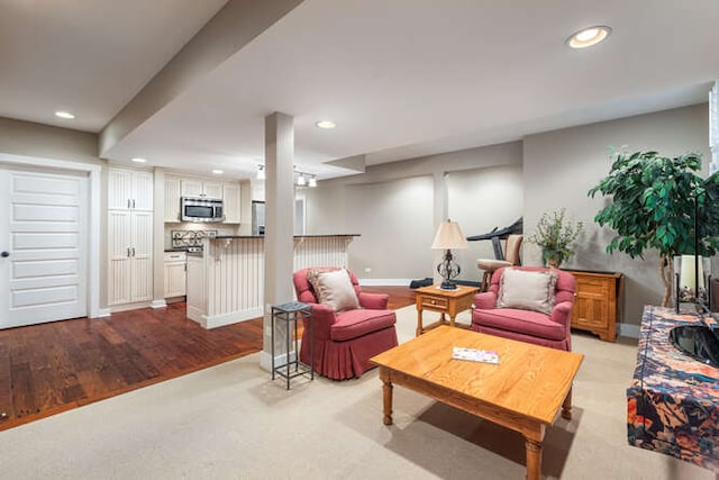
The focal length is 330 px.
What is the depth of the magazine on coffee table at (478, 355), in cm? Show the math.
Edge pixels: (451, 352), (498, 358)
Physical size ≈ 30.7 cm
Size in pixels = √((498 - 451)² + (358 - 352)²) = 47 px
Depth = focal length · physical size / size in pixels = 330 · 30.7 / 47 = 215.6 cm
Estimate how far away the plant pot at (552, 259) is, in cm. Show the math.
Edge pixels: (542, 258), (562, 258)
Physical size ≈ 25.5 cm
Size in pixels = 562 - 542 = 20 px
Depth = focal length · physical size / size in pixels = 330 · 25.5 / 20 = 420.8 cm
